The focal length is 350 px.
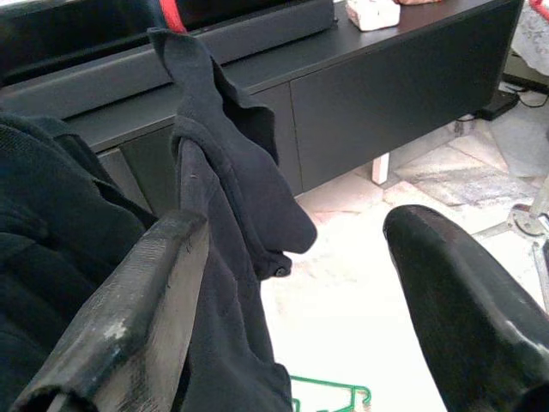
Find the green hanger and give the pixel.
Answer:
(334, 384)

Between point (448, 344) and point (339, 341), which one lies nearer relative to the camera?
point (448, 344)

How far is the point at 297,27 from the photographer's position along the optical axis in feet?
2.744

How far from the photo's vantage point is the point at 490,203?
3.727 ft

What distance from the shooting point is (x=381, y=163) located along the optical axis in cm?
112.6

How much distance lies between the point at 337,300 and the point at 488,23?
80.9cm

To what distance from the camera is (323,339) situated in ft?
2.754

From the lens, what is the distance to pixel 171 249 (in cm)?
7.2

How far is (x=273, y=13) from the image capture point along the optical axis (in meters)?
0.802

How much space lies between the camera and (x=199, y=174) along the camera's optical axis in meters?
0.156

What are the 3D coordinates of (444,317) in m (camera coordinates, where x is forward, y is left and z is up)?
(0.070, -0.034, -0.023)

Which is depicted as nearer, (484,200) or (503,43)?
(503,43)

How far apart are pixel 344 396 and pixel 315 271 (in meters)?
0.338

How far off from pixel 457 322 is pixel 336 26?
98.5cm

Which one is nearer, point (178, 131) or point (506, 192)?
point (178, 131)

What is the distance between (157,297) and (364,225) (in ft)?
3.580

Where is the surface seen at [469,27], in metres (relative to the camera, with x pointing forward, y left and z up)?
(0.852, -0.474, 0.441)

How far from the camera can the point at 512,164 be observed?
127.7 cm
